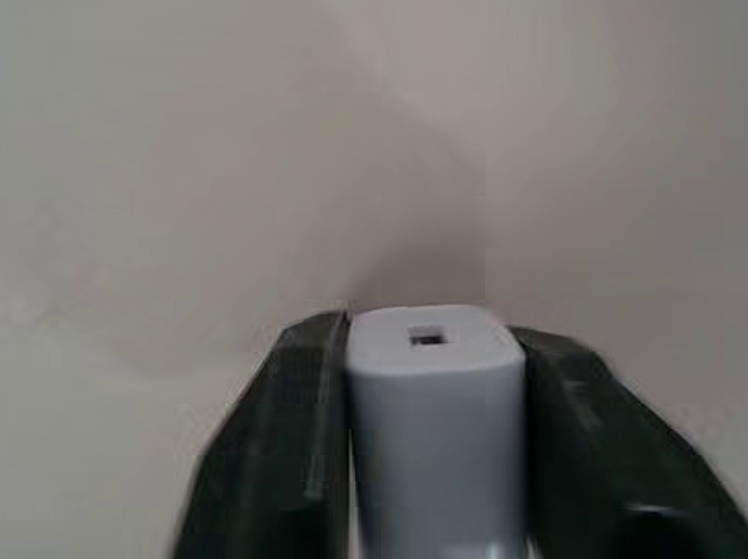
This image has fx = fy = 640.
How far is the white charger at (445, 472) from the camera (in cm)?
8.0
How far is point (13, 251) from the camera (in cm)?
10.3
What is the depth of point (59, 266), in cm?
10.4
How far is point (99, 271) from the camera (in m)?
0.105
